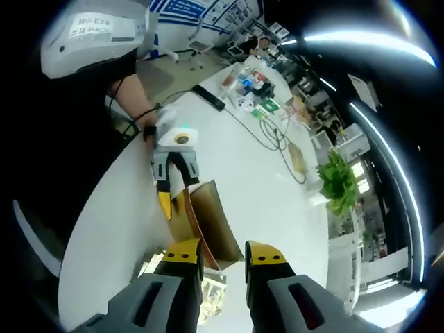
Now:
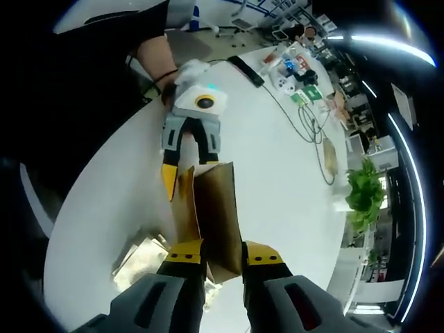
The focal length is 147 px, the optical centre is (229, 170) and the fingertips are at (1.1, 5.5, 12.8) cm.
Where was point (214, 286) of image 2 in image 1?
[220, 286]
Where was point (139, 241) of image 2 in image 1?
[148, 258]
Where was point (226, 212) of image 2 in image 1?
[218, 221]
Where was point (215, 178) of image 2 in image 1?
[202, 196]
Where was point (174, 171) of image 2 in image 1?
[168, 196]
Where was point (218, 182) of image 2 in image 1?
[204, 198]
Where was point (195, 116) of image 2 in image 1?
[176, 150]
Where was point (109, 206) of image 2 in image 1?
[116, 233]
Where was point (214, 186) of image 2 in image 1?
[202, 202]
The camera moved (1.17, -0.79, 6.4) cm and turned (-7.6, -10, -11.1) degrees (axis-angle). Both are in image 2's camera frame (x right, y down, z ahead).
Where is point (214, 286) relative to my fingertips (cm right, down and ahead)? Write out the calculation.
Same point in image 1: (220, 286)
Lens distortion: significant, but it mostly cancels in the depth
Without the rotation = (220, 286) rotated by (7.6, 10, 11.1) degrees = (227, 255)
Parallax in y = 255 − 286 = -31 px
Pixels from centre = 255 − 170 = 85 px
Depth = (focal length × move down − pixels from centre × move ahead) ÷ parallax = (147 × (-0.79) − 85 × 6.4) ÷ (-31) = (-116.13 − 544) ÷ (-31) = -660.13 ÷ (-31) = 21.3 cm
Right of the camera ≈ -2.8 cm
Down from the camera ≈ 21.7 cm
From the fingertips = (right, down, depth) − fingertips = (-2.8, 21.7, 21.3) − (1.1, 5.5, 12.8) = (-3.9, 16.2, 8.5) cm
Between the fingers? no
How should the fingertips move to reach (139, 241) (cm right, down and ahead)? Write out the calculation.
Same point in image 1: (148, 258)
Lens distortion: too large to triangulate
Estimated depth ≈ 18.6 cm
Right of the camera ≈ -14.8 cm
Down from the camera ≈ 11.6 cm
From the fingertips = (right, down, depth) − fingertips = (-14.8, 11.6, 18.6) − (1.1, 5.5, 12.8) = (-15.9, 6.1, 5.8) cm
Between the fingers? no
